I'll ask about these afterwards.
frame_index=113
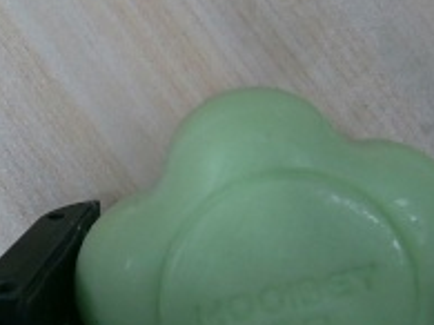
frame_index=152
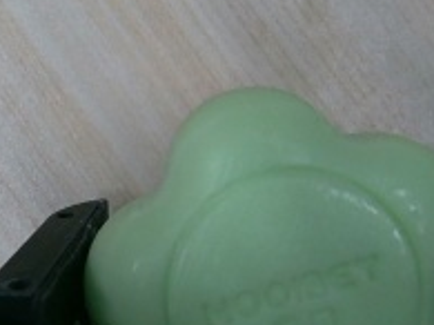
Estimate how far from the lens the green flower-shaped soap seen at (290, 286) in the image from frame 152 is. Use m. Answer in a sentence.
The camera is 0.067 meters from the green flower-shaped soap seen at (290, 286) in the image from frame 152.

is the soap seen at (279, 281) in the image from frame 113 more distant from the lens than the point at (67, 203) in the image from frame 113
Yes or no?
no

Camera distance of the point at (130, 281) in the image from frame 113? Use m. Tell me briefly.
Close to 0.069 meters.

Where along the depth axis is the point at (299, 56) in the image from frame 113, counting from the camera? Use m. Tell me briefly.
Roughly 0.106 meters.

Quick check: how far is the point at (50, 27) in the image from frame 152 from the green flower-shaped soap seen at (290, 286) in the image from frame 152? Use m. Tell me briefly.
~0.077 meters

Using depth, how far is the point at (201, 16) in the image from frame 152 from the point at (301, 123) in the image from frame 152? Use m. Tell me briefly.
Roughly 0.046 meters.

